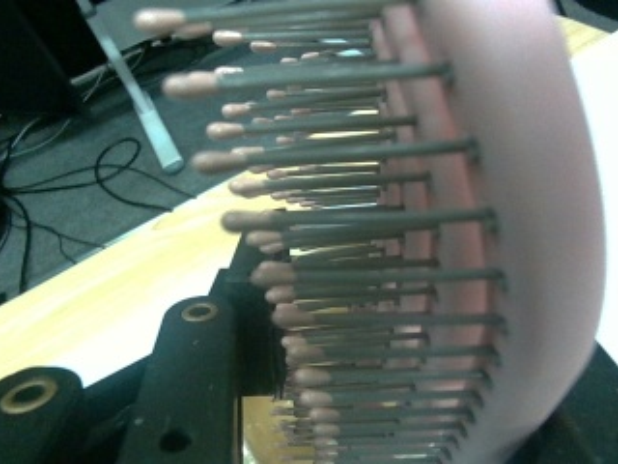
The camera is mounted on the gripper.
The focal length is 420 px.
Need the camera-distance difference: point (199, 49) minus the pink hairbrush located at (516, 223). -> 1750 millimeters farther.
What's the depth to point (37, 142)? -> Somewhere near 1571 millimeters.
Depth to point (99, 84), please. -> It's roughly 1720 millimeters from the lens.
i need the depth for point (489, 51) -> About 44 millimeters from the camera.
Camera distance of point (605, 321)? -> 235 millimeters.
